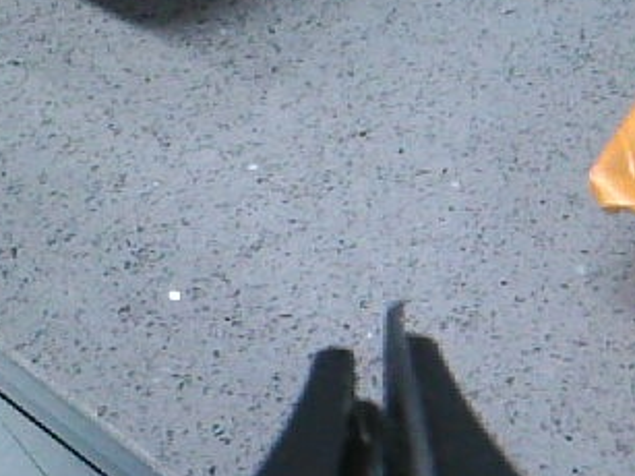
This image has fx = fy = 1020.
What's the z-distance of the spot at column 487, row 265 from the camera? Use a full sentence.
The spot at column 487, row 265 lies at roughly 370mm from the camera.
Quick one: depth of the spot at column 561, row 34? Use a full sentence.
The camera is separated from the spot at column 561, row 34 by 432mm.
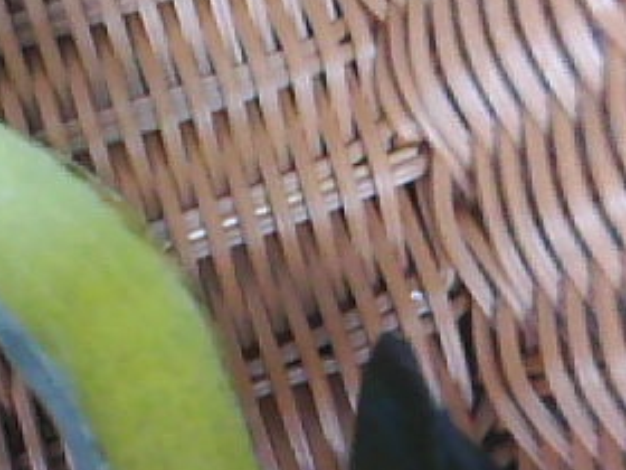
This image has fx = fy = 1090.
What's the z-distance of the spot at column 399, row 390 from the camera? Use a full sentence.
The spot at column 399, row 390 lies at roughly 118mm from the camera.
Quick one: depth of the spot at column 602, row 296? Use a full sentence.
The camera is separated from the spot at column 602, row 296 by 146mm.
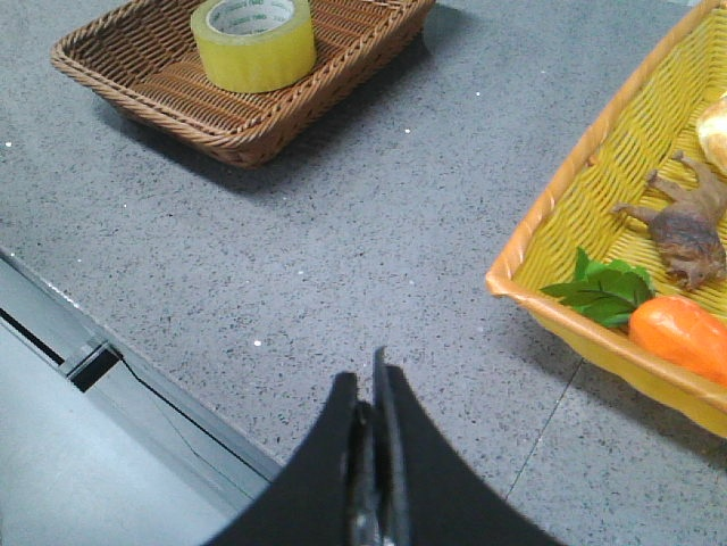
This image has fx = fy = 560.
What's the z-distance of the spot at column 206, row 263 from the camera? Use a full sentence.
The spot at column 206, row 263 lies at roughly 416mm from the camera.
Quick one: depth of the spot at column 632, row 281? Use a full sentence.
The camera is separated from the spot at column 632, row 281 by 318mm.
